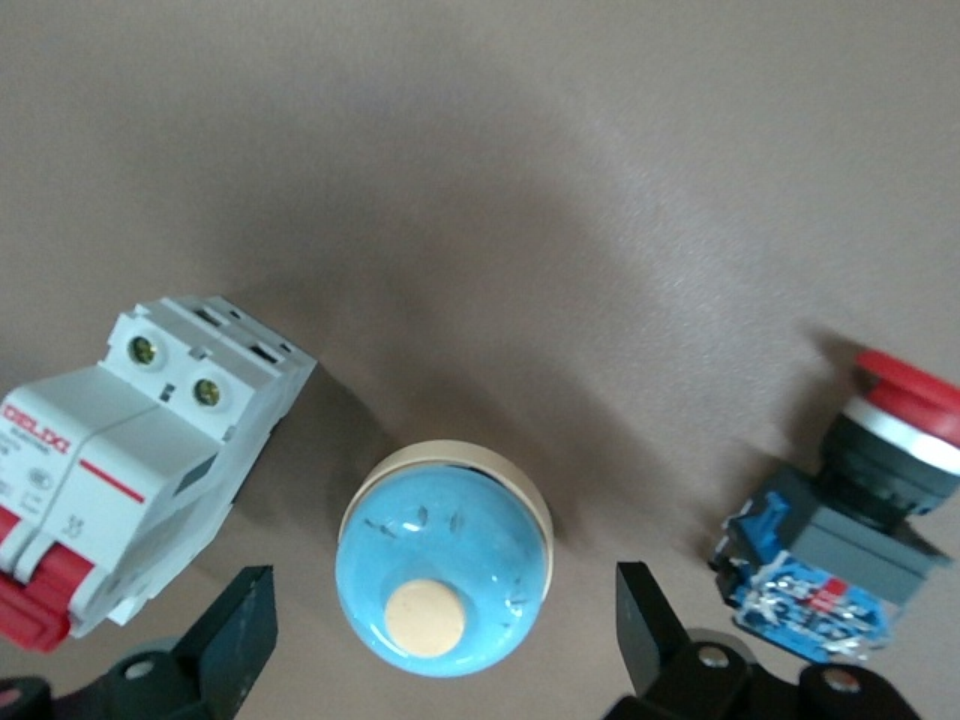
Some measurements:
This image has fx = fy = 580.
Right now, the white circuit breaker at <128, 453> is 3.4 inches from the gripper tips.
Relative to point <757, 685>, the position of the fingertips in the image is higher.
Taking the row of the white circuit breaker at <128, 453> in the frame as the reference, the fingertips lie below it.
